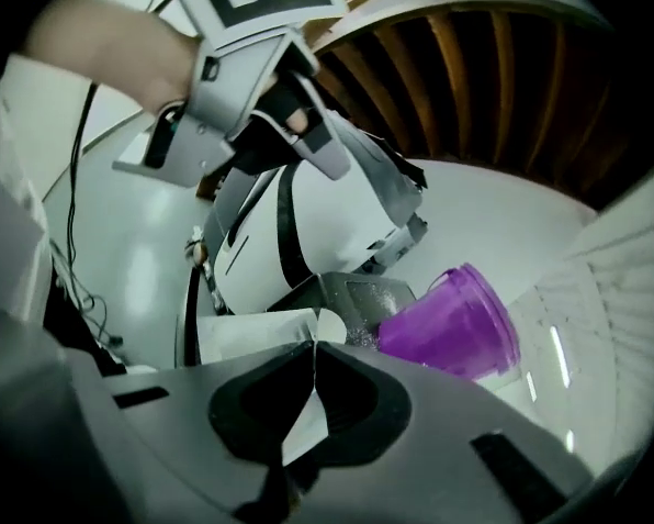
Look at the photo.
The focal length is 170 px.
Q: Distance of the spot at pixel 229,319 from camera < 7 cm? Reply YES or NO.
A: NO
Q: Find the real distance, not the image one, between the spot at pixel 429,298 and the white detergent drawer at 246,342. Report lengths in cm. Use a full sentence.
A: Measured in 3D, the distance from the spot at pixel 429,298 to the white detergent drawer at 246,342 is 24.2 cm.
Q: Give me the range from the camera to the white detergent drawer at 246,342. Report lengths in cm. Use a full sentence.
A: The scene depth at the white detergent drawer at 246,342 is 15.7 cm.
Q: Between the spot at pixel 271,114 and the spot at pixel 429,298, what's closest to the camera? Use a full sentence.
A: Between the spot at pixel 271,114 and the spot at pixel 429,298, the lens is nearest to the spot at pixel 271,114.
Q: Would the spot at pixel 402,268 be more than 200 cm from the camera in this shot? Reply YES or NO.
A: NO
